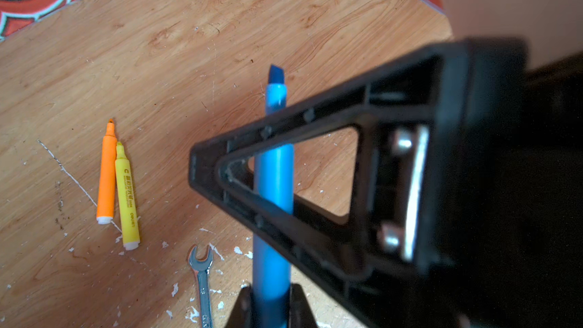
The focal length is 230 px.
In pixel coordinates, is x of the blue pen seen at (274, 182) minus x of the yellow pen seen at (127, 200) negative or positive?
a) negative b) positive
b)
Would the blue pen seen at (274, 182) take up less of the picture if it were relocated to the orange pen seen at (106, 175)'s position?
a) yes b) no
a)
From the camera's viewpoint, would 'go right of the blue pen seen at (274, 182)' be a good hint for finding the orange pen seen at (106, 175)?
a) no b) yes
a)
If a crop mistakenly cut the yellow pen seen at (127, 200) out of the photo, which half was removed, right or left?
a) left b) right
a)
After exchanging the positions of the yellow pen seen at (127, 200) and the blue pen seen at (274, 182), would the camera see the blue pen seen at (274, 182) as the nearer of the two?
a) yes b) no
b)
